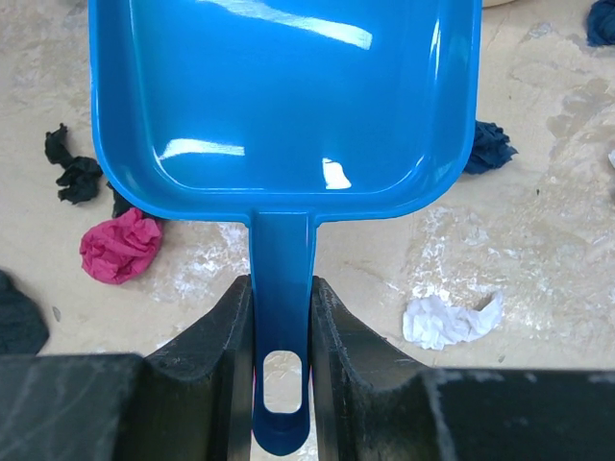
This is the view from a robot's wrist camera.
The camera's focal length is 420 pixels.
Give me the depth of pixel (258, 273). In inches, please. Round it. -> Somewhere near 5 inches.
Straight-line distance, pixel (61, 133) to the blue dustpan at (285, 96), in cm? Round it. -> Somewhere around 33 centimetres.
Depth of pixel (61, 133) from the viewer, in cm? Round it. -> I'd say 37 centimetres.
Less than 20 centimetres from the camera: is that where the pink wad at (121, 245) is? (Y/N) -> N
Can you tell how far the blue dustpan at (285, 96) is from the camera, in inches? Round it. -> 5 inches.
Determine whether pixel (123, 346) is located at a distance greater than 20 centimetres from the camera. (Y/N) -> Y
